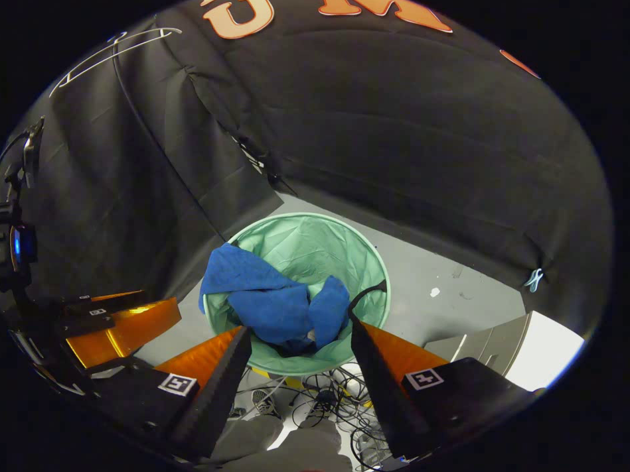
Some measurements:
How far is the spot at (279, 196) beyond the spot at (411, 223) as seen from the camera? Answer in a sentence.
My estimate is 5.7 inches.
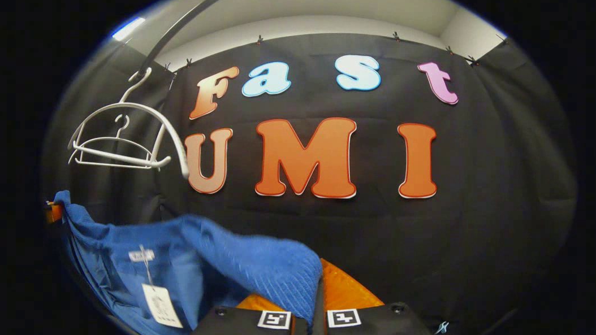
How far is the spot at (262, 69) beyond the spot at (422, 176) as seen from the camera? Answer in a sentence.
My estimate is 9.0 inches.
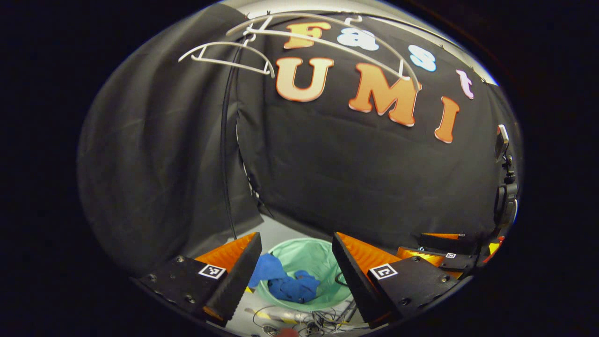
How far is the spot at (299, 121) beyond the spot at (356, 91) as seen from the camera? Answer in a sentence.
My estimate is 7.9 inches.
